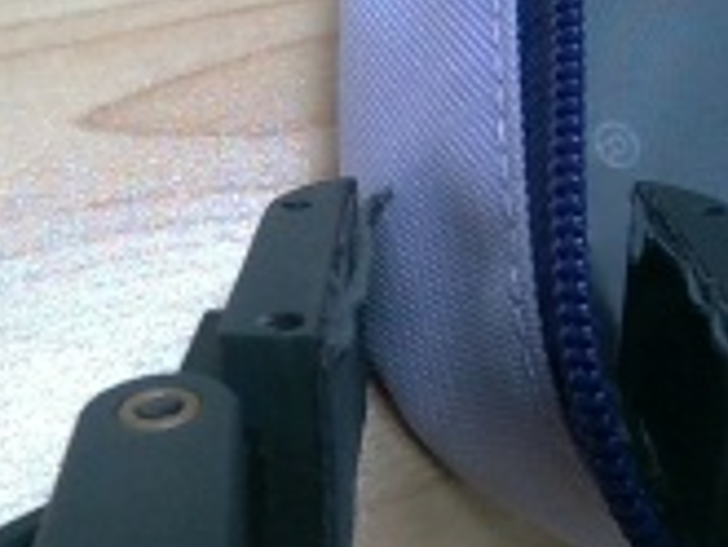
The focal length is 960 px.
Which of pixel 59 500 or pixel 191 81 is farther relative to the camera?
pixel 191 81

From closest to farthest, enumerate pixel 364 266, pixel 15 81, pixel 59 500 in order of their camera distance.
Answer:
pixel 59 500 < pixel 364 266 < pixel 15 81

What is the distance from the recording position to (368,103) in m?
0.099

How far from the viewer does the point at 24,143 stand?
0.357 ft

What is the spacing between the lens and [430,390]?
3.58 inches

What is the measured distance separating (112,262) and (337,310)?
3.8 cm

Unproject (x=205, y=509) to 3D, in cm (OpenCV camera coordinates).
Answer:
(-1.0, 1.5, 6.2)

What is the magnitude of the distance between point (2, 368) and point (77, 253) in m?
0.014

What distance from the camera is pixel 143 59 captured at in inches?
4.56

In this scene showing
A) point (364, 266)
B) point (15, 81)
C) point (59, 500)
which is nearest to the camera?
point (59, 500)

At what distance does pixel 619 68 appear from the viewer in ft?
0.377

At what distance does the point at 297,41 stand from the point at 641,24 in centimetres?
4.3

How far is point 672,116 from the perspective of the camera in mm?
115

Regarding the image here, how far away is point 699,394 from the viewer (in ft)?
0.250

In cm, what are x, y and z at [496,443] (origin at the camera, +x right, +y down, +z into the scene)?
(1.2, 1.5, 8.6)

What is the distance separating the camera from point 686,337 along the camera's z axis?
0.079m

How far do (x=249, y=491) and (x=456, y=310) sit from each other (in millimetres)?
24

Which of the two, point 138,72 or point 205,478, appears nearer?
point 205,478

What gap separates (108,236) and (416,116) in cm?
3.9

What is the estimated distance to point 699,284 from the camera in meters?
0.078

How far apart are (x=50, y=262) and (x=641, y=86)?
71 mm

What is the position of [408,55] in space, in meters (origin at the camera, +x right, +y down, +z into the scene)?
(0.004, -0.021, 0.091)
